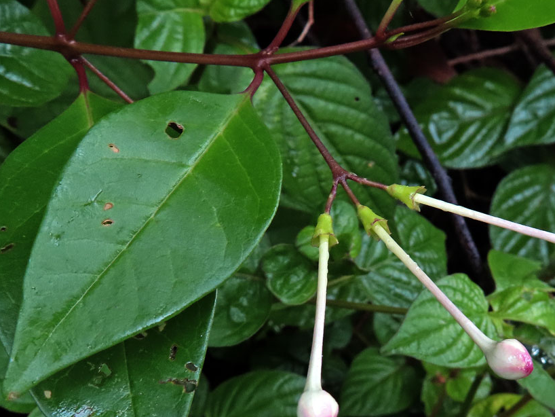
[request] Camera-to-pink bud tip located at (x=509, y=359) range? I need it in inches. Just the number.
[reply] 5.2
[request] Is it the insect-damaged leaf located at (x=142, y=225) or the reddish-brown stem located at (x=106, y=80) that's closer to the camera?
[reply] insect-damaged leaf
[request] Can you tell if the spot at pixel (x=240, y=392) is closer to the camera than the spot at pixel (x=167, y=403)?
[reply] No.
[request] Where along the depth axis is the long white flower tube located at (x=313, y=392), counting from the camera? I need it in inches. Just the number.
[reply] 5.2
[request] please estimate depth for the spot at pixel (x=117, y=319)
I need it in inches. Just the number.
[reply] 4.8
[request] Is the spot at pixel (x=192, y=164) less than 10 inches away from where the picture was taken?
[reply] Yes.
